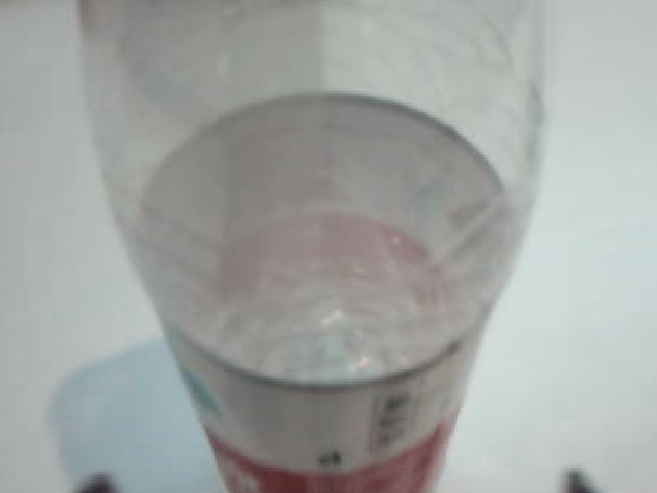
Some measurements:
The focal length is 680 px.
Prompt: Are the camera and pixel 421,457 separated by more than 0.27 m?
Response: nope

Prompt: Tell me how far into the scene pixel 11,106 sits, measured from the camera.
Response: 0.327 m

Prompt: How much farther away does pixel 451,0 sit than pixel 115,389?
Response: 0.143 m

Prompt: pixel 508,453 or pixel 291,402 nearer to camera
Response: pixel 291,402

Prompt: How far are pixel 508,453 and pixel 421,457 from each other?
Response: 0.091 m

